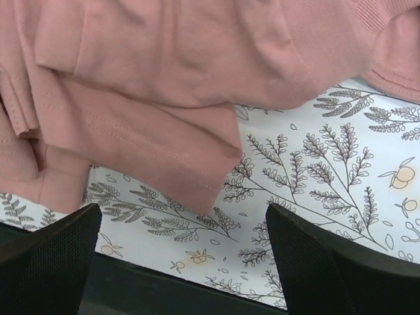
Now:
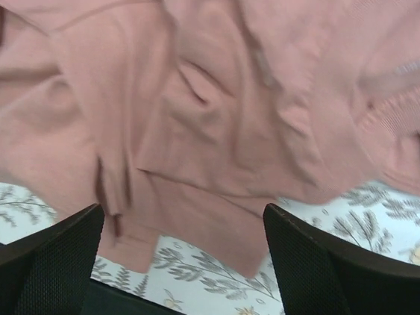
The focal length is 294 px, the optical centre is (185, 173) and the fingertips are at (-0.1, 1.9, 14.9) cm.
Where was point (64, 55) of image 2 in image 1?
out of view
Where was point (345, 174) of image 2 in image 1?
[325, 65]
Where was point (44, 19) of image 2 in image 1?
out of view
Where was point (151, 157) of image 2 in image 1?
[57, 48]
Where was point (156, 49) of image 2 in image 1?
out of view
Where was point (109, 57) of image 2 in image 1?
out of view
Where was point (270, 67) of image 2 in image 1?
out of view
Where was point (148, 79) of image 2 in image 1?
out of view
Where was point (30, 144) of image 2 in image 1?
out of view
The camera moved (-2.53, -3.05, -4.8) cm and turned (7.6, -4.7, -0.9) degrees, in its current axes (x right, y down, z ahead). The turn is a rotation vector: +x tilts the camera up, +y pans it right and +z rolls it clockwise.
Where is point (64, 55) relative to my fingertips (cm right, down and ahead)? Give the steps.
Match in image 1: out of view, so can't triangulate
Estimated depth ~ 18.7 cm
Right of the camera = (x - centre x) * depth / focal length = (64 - 185) * 18.7 / 294 = -7.7 cm
Down from the camera = (y - centre y) * depth / focal length = (55 - 173) * 18.7 / 294 = -7.5 cm
From the fingertips = (right, down, depth) - fingertips = (-7.7, -7.5, 18.7) - (-0.1, 1.9, 14.9) = (-7.6, -9.4, 3.8) cm
Is that point where the fingertips would close? no
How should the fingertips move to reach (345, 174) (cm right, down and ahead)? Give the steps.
Match in image 1: (325, 65)
Lens distortion: small
Without the rotation = (325, 65) rotated by (-7.6, 4.7, 0.9) degrees = (351, 106)
Shift in y = 106 - 174 = -68 px
Pixels from centre = 106 - 173 = -67 px
Depth = (focal length * move down - pixels from centre * move ahead) / shift = (294 * (-3.05) - (-67) * (-4.8)) / (-68) = (-896.7 - 321.6) / (-68) = -1218.3 / (-68) = 17.9 cm
Right of the camera ~ 9.9 cm
Down from the camera ~ 0.0 cm
From the fingertips = (right, down, depth) - fingertips = (9.9, 0.0, 17.9) - (-0.1, 1.9, 14.9) = (10.0, -1.9, 3.0) cm
Is that point where the fingertips would close? no
